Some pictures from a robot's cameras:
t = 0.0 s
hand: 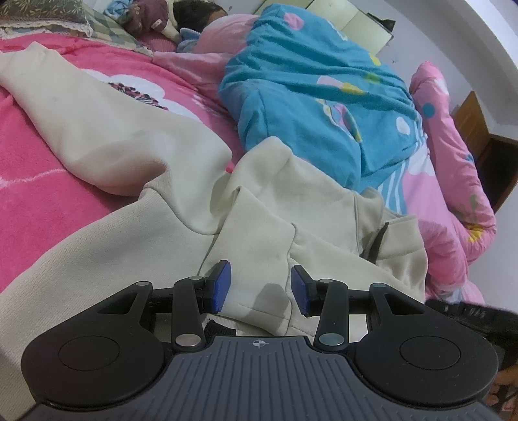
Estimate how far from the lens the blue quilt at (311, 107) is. 0.369 m
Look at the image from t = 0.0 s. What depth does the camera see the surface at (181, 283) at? 0.101 m
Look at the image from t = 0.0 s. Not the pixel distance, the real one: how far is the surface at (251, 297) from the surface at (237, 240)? 0.042 m
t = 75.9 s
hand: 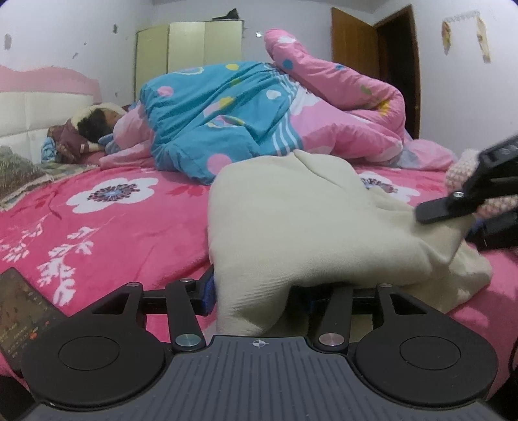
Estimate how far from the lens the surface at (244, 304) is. 0.102 m
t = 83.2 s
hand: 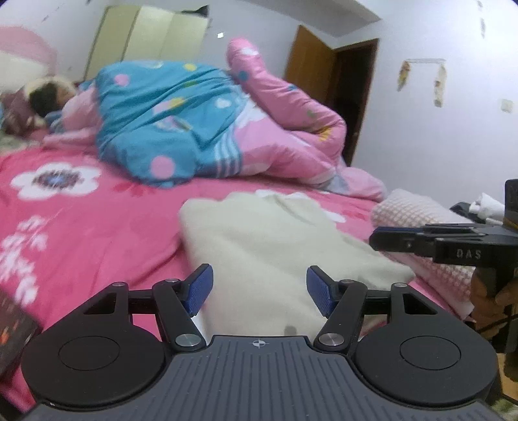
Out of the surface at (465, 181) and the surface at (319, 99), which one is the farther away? The surface at (319, 99)
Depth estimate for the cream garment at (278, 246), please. 0.271 m
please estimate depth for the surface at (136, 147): 0.532 m
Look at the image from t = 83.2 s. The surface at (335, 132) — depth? 1.011 m
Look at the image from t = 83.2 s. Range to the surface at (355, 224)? 0.632 m
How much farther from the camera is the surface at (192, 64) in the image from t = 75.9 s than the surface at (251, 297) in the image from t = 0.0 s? 1.770 m
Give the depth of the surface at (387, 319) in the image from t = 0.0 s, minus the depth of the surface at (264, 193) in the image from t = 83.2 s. -0.620 m
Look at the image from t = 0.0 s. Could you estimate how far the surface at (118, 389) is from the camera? 0.039 m
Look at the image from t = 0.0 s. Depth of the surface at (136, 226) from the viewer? 0.115 m
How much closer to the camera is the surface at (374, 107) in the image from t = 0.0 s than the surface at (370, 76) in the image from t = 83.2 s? 1.574 m
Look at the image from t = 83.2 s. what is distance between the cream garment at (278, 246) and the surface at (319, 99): 3.007 m
